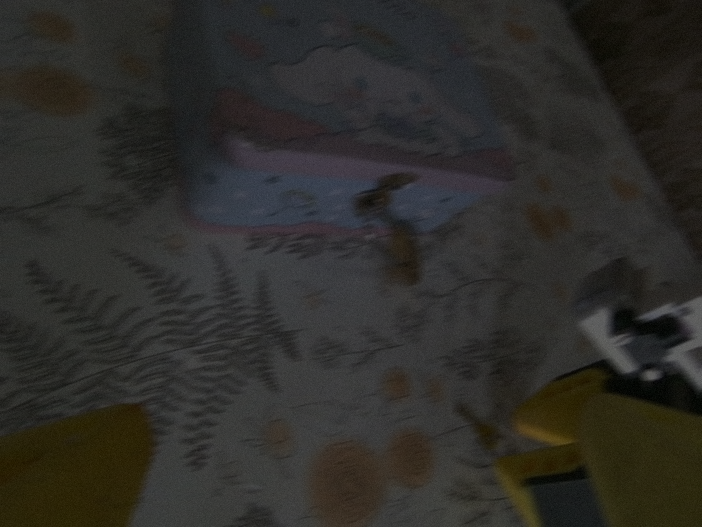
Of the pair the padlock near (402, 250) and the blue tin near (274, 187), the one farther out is the padlock.
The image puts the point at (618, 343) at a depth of 17.5 cm.
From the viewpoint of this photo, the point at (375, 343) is 24.0 cm away.
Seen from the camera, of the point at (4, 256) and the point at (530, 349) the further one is the point at (530, 349).
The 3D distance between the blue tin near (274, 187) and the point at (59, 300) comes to 9.7 cm.
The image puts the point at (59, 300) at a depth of 16.7 cm.
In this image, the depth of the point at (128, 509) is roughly 8.7 cm.
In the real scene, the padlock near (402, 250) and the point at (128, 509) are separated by 18.8 cm, point to point.
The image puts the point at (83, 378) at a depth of 16.2 cm.
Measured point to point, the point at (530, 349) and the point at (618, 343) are 13.9 cm apart.
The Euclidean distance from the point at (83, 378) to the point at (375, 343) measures 13.9 cm.
